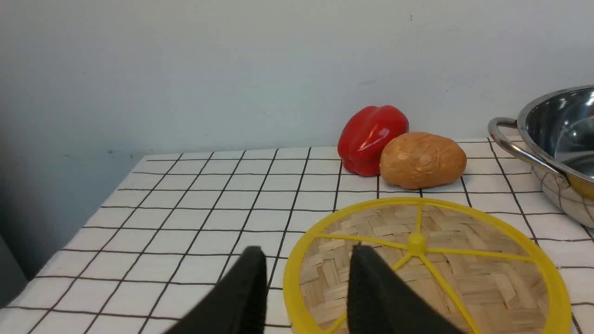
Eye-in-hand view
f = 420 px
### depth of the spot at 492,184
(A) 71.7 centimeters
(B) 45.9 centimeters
(B)

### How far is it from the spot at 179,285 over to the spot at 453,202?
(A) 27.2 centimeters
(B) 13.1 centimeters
(A)

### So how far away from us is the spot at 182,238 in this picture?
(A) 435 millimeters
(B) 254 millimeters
(A)

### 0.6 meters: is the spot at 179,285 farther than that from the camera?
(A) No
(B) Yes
(A)

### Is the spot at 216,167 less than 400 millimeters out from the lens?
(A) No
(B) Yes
(A)

